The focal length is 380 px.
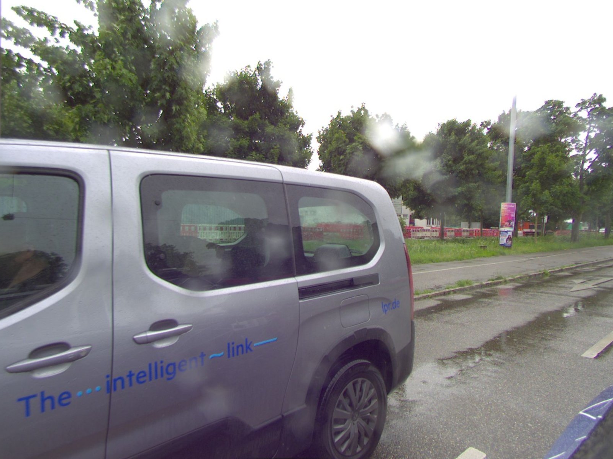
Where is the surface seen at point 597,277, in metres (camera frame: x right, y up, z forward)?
(9.29, -1.49, 12.74)

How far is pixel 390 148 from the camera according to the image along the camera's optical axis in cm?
1317

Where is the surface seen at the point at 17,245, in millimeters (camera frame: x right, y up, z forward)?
(-992, -52, 1254)

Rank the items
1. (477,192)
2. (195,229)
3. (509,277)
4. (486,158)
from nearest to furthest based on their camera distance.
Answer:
(195,229) < (509,277) < (477,192) < (486,158)

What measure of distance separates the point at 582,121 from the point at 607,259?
653 inches

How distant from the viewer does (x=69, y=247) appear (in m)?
1.29

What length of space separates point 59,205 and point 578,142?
45189mm

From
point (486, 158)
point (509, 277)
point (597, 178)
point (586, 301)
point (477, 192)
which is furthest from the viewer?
point (597, 178)

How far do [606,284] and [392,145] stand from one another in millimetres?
7240

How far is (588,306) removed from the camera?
7.80m

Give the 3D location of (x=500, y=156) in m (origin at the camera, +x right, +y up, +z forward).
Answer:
(19.42, 7.11, 39.20)

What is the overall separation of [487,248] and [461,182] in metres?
12.3

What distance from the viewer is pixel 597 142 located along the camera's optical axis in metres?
33.4

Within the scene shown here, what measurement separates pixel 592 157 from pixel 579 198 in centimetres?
402

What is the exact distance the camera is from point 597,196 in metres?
33.9

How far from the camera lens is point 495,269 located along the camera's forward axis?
13.7 metres

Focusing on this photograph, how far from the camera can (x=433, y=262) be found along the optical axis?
15.0 metres

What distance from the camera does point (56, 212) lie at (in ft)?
4.80

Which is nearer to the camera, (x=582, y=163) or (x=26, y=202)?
(x=26, y=202)

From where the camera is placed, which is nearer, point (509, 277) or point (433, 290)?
point (433, 290)

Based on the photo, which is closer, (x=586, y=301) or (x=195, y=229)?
(x=195, y=229)

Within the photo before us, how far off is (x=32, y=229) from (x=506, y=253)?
22.5 metres

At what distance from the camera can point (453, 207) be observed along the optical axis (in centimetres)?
3098
